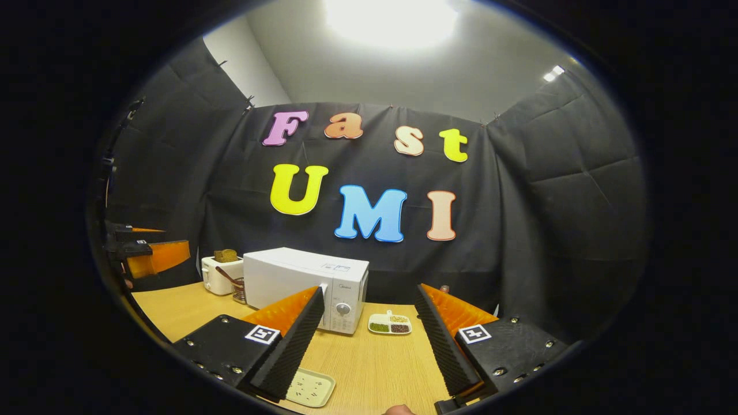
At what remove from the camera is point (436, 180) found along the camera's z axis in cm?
95.4

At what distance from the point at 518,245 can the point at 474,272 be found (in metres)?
0.285

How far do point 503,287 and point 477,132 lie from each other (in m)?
1.104

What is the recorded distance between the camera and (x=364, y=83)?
1.917m

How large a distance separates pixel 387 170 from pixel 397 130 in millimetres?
329

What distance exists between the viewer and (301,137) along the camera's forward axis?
3.323 feet

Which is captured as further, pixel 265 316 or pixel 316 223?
pixel 316 223

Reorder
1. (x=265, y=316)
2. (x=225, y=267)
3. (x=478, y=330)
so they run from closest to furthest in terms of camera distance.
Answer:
1. (x=478, y=330)
2. (x=265, y=316)
3. (x=225, y=267)

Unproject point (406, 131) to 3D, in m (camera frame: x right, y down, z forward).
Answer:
(0.230, -0.566, 1.027)

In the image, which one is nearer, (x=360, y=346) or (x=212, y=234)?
(x=360, y=346)

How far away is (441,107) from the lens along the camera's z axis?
2118 mm

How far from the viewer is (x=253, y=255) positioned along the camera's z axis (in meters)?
0.518

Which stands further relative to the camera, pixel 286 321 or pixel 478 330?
pixel 286 321

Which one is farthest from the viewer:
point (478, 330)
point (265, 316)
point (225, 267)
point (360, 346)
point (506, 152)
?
point (506, 152)

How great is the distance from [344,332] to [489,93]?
118.26 inches

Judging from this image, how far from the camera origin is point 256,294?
0.477 m

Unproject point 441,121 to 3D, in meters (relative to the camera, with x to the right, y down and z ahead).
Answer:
(0.495, -0.700, 1.052)

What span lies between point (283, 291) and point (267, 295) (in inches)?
2.89

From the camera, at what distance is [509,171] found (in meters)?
0.785

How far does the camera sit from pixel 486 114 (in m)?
1.973

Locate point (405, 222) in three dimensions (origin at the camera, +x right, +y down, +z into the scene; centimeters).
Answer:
(18.2, 5.9, 91.7)

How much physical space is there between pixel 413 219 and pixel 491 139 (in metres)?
0.831

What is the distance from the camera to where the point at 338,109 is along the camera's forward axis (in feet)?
3.497
